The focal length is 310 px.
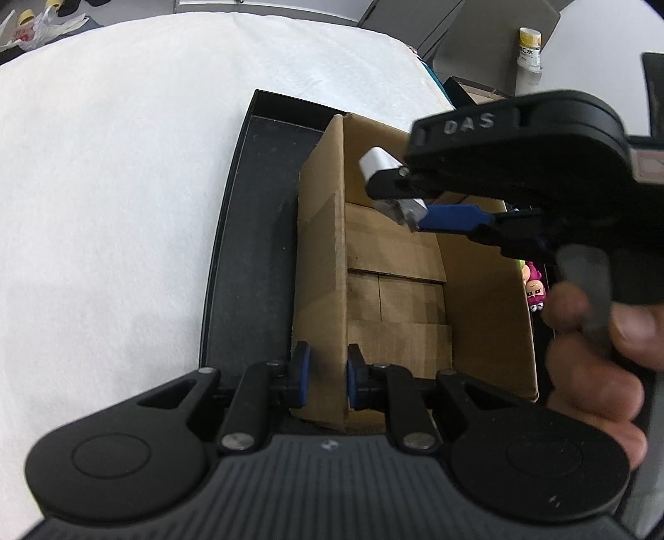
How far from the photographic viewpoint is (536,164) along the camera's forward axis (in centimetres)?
8.0

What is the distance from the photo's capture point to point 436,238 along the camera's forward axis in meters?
0.283

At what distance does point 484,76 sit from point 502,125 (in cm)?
76.1

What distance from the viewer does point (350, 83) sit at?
0.337 m

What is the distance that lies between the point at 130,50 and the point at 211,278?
0.995 ft

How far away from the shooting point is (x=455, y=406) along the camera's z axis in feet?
0.247

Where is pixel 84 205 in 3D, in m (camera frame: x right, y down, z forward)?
(-0.189, -0.055, 0.179)

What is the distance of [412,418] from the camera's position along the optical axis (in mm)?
70

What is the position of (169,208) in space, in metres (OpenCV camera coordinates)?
(-0.121, -0.052, 0.209)

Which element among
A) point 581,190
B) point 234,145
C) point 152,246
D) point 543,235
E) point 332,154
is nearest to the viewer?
point 581,190

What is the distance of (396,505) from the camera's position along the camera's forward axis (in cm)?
4.3

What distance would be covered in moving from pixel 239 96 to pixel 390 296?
244mm

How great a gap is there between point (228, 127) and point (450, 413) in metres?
0.277

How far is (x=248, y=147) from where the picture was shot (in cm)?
25.4

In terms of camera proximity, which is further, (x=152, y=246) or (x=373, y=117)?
(x=373, y=117)

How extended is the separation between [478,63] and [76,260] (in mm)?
831

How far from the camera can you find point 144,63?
230mm

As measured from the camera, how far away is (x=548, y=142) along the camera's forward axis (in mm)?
67

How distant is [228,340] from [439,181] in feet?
0.531

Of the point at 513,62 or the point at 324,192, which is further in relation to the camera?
the point at 513,62

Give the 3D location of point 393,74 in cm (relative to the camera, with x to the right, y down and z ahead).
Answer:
(9.6, -30.3, 38.2)

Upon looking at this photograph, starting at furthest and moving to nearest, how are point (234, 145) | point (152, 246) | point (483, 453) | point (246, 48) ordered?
point (246, 48) → point (234, 145) → point (152, 246) → point (483, 453)

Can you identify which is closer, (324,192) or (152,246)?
(324,192)
